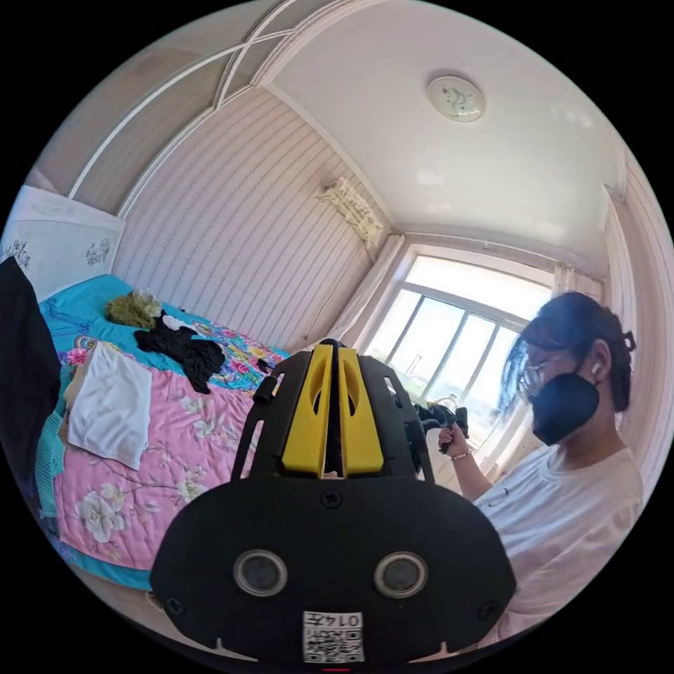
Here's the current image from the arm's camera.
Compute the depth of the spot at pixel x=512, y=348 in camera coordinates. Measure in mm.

Looks like 1651 mm.

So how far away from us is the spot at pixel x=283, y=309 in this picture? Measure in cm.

About 235.9 cm from the camera.

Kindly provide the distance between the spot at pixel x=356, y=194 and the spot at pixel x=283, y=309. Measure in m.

Approximately 1.722 m.

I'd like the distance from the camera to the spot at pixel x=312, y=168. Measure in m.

It's 1.743 m away.

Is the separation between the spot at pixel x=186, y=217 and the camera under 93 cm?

Nope

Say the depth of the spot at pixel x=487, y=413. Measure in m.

Roughly 1.575 m.

